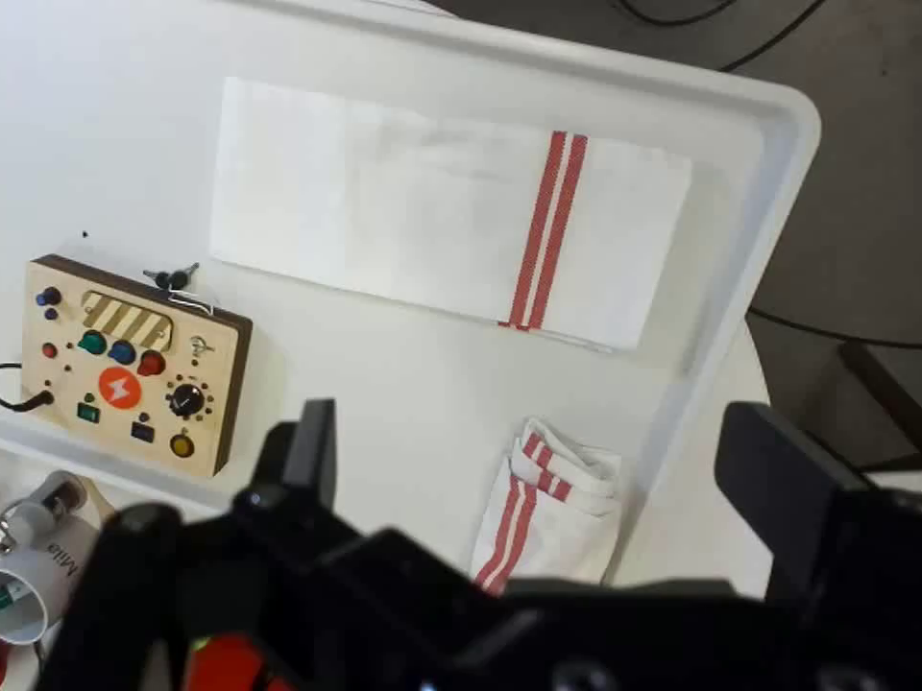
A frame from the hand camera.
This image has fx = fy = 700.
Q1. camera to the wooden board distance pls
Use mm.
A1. I'd say 602 millimetres.

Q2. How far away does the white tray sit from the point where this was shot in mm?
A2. I'd estimate 592 millimetres.

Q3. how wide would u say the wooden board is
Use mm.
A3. Around 200 millimetres, I'd say.

